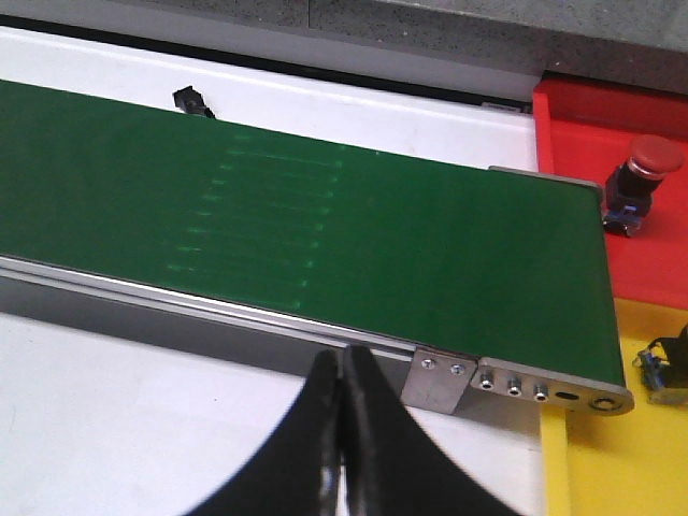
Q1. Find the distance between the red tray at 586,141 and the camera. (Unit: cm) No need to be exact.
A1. That's 50 cm.

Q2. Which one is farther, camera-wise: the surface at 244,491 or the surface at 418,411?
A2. It would be the surface at 418,411.

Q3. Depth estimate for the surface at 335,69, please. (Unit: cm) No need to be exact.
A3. Depth: 54 cm.

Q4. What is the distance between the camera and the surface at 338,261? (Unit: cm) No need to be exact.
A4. Somewhere near 31 cm.

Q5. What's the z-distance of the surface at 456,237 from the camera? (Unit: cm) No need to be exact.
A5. 33 cm or so.

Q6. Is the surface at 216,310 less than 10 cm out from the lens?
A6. no

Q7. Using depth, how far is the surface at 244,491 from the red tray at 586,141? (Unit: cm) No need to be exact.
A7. I get 51 cm.

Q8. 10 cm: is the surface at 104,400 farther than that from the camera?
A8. yes

